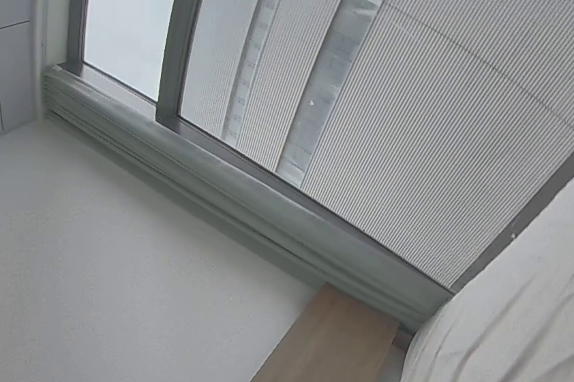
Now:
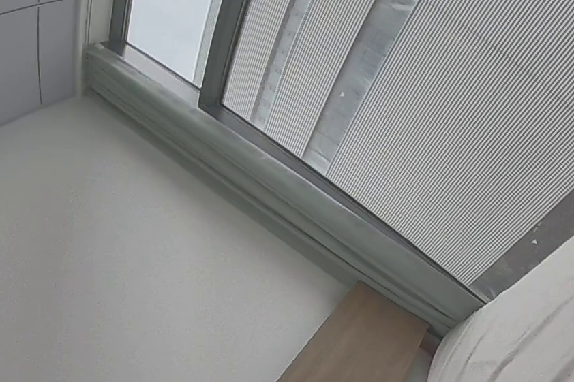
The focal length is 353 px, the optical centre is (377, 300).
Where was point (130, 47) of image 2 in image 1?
[87, 66]
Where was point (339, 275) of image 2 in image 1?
[306, 279]
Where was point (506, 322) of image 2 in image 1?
[473, 310]
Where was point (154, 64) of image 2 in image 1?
[111, 81]
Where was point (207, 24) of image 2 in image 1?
[159, 37]
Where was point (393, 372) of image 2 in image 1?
[365, 371]
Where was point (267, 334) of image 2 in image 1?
[234, 342]
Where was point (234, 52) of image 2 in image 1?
[186, 63]
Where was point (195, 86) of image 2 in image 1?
[152, 100]
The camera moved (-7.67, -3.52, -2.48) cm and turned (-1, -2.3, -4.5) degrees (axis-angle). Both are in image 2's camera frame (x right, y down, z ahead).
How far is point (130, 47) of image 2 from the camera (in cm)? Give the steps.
Match in image 1: (87, 66)
Lens distortion: too large to triangulate
Depth ≈ 152.6 cm
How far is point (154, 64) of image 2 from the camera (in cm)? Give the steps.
Match in image 1: (111, 81)
Lens distortion: too large to triangulate
Depth ≈ 152.7 cm
